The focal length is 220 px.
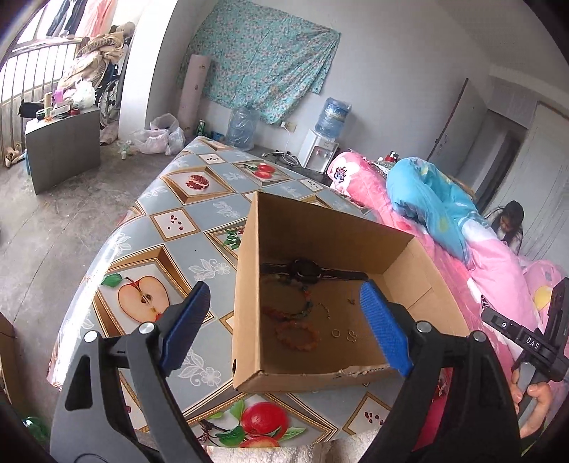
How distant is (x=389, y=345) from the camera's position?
0.07m

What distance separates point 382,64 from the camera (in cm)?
164.9

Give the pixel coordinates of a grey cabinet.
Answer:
(64, 150)

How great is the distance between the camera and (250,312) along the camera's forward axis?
0.17m

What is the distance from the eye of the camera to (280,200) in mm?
296

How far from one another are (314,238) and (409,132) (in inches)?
99.40

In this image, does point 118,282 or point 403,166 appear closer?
point 118,282

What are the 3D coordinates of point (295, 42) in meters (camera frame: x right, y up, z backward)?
(0.091, 1.746, -1.534)

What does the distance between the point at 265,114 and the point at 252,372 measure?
222.4 cm

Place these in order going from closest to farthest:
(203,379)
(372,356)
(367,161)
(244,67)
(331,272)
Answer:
1. (203,379)
2. (372,356)
3. (331,272)
4. (367,161)
5. (244,67)

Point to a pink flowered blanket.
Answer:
(490, 256)

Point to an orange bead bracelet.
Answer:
[298, 335]

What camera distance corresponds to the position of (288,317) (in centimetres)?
27.6

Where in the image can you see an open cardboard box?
(248, 285)

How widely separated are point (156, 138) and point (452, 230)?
178.3cm

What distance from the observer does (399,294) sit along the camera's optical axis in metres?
0.37

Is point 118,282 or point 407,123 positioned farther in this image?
point 407,123

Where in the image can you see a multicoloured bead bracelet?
[302, 303]

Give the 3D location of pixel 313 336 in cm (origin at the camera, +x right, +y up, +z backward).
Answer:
(3.7, -14.8, -26.8)

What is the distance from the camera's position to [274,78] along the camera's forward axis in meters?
1.77

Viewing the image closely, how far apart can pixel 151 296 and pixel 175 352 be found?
0.21 m

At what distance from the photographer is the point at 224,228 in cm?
37.5

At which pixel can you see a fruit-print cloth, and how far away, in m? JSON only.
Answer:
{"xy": [177, 228], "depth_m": 0.329}
